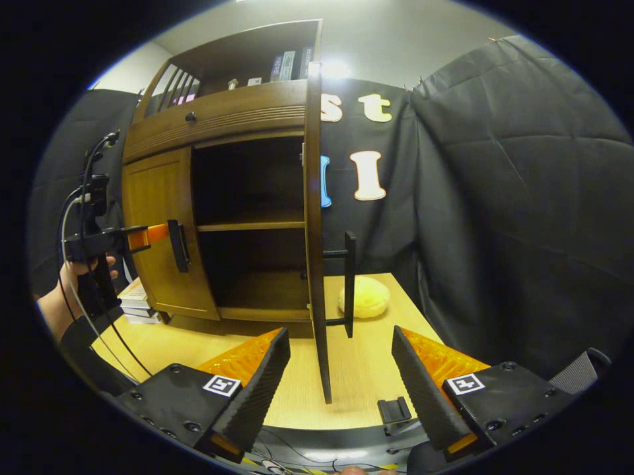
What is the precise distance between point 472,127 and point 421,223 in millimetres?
625

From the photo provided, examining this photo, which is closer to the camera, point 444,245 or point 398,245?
point 444,245

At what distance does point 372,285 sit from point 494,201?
1.932 ft

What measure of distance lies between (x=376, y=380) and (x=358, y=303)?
0.939 feet

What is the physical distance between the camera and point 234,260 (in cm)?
84.9

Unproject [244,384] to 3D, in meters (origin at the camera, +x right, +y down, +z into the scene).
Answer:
(-0.037, 0.078, 0.072)

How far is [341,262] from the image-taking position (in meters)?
1.13

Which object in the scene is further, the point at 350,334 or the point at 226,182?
the point at 226,182

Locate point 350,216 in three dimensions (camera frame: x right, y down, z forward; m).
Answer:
(0.173, -0.124, 1.084)

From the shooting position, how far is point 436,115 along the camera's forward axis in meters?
0.78

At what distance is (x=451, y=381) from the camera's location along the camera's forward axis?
0.06 metres

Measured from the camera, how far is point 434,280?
937 millimetres

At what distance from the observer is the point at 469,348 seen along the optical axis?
66.9 centimetres

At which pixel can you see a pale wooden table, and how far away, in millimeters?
(372,369), 414 millimeters

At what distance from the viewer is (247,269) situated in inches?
33.37

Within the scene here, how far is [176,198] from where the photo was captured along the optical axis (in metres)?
0.41

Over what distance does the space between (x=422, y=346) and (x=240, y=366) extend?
0.11m

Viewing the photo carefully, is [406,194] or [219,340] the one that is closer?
[219,340]
